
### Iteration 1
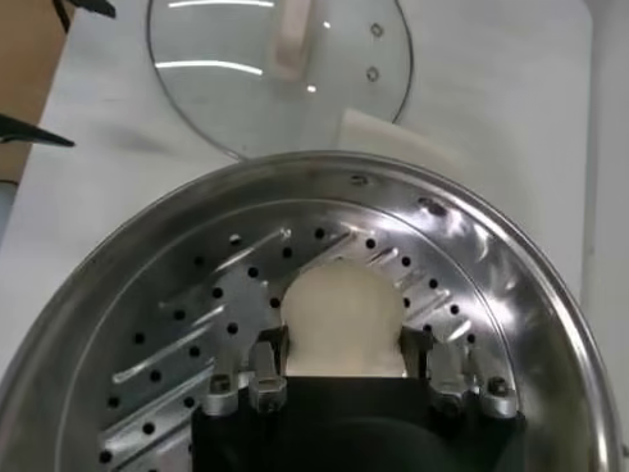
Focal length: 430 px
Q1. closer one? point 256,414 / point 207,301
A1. point 256,414

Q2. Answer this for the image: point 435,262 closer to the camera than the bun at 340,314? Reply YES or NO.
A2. NO

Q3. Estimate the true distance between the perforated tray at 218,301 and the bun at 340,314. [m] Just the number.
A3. 0.078

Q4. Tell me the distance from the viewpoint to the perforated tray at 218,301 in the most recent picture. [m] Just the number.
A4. 0.259


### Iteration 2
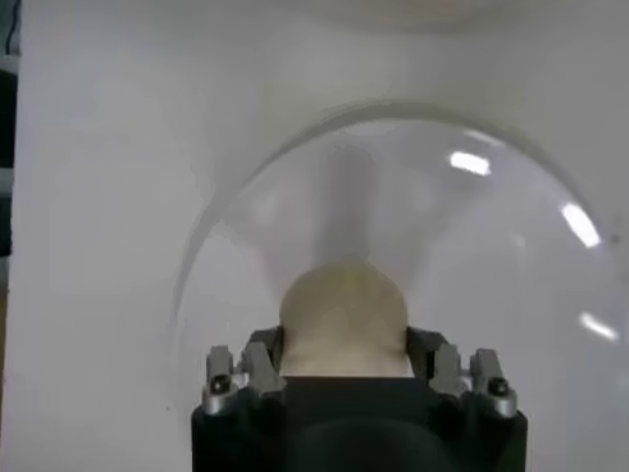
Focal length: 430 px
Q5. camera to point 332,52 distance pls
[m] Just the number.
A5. 0.310


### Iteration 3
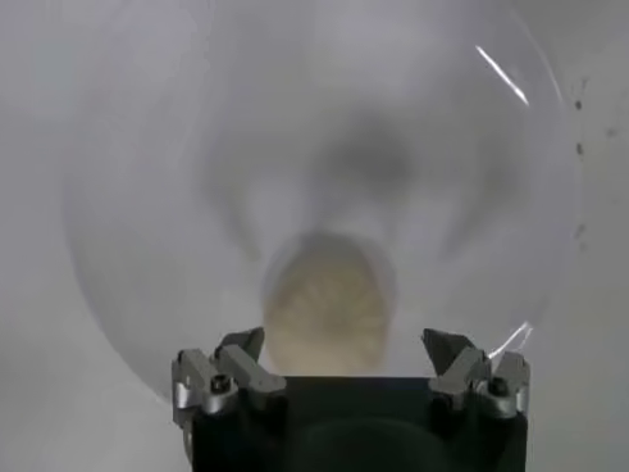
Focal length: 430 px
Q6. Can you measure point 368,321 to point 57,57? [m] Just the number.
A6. 0.256


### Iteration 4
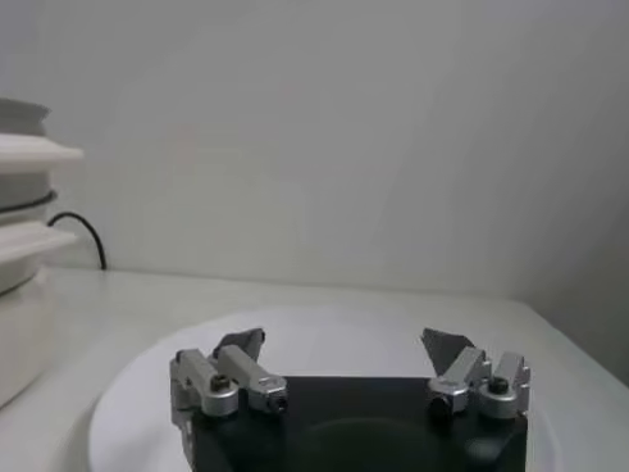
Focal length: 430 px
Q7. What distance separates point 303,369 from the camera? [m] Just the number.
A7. 0.391

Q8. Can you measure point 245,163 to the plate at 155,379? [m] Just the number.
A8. 0.345

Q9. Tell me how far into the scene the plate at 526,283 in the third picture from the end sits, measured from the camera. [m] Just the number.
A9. 0.299

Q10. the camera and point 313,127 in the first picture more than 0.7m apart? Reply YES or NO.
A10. NO


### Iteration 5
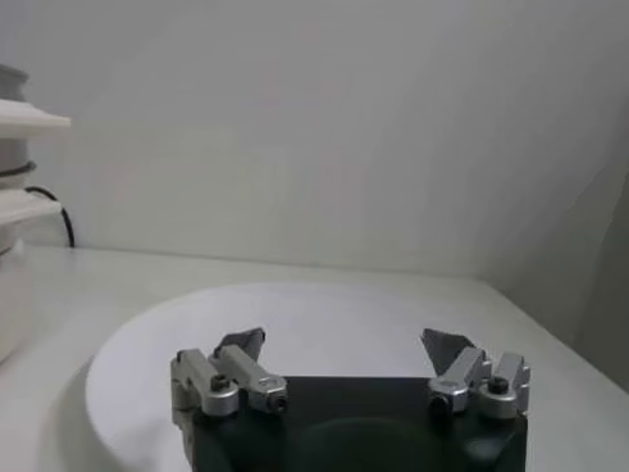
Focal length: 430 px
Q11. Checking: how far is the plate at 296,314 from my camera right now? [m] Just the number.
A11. 0.452

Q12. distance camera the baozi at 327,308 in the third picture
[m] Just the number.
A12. 0.270

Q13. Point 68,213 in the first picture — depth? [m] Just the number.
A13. 0.396

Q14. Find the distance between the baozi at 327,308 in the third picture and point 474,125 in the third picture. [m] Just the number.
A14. 0.152

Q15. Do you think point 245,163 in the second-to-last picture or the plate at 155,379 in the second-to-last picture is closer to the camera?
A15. plate at 155,379 in the second-to-last picture

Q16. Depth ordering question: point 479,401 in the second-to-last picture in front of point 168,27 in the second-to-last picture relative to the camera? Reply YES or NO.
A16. YES

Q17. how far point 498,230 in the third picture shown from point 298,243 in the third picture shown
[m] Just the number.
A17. 0.134

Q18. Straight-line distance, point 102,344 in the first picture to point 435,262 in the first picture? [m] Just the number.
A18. 0.202

